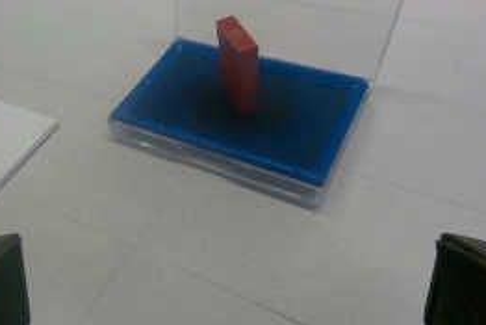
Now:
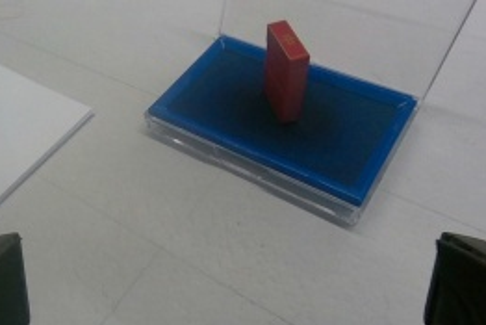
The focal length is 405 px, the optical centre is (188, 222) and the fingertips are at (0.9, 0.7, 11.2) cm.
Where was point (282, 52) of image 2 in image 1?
[232, 46]
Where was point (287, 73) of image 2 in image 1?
[239, 65]
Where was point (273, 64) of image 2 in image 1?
[226, 58]
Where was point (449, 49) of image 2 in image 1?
[391, 33]
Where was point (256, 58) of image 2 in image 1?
[212, 57]
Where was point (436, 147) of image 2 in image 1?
[392, 125]
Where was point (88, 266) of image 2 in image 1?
[61, 272]
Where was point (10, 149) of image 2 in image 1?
out of view
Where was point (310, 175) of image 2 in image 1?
[272, 162]
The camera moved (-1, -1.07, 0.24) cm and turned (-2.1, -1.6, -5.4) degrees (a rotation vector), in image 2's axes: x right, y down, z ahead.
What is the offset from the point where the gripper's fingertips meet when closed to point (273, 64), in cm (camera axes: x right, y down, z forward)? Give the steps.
Match in image 1: (226, 58)
Lens distortion: small
Corrected for the turn = (226, 58) rotated by (2.1, 1.6, 5.4) degrees = (254, 45)
Disparity in x = 254 − 273 = -19 px
Pixels from centre = 254 − 188 = 66 px
Depth = (focal length × move right − pixels from centre × move ahead) ÷ disparity = (405 × (-1) − 66 × 0.24) ÷ (-19) = (-405 − 15.84) ÷ (-19) = -420.84 ÷ (-19) = 22.1 cm
Right of the camera = (x − centre x) × depth ÷ focal length = (273 − 188) × 22.1 ÷ 405 = 4.6 cm
Down from the camera = (y − centre y) × depth ÷ focal length = (64 − 222) × 22.1 ÷ 405 = -8.6 cm
Offset = (right, down, depth) − fingertips = (4.6, -8.6, 22.1) − (0.9, 0.7, 11.2) = (3.7, -9.3, 10.9) cm
Between the fingers? no
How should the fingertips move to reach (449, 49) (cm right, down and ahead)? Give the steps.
Match in image 1: (391, 33)
Lens distortion: small, but there's too little parallax to triangulate reliably
Depth by eye ≈ 26.0 cm
Right of the camera ≈ 17.0 cm
Down from the camera ≈ -11.2 cm
Offset = (right, down, depth) − fingertips = (17.0, -11.2, 26.0) − (0.9, 0.7, 11.2) = (16.1, -11.9, 14.8) cm
Between the fingers? no
